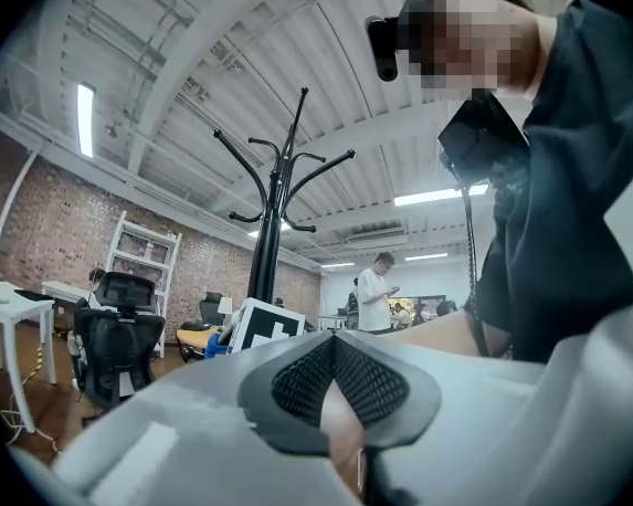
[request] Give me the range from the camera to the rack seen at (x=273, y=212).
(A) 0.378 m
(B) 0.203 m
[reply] A
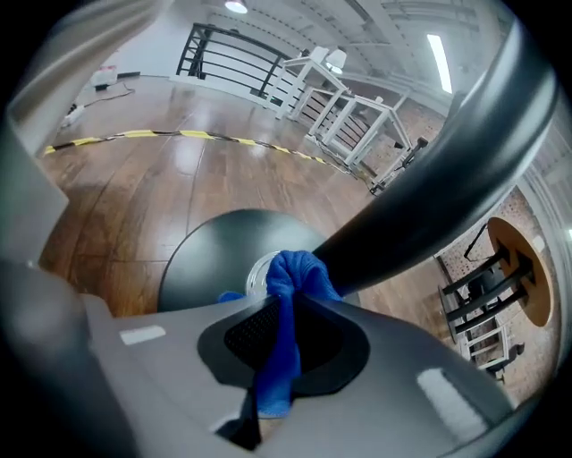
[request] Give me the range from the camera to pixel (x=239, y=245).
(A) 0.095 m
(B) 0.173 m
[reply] B
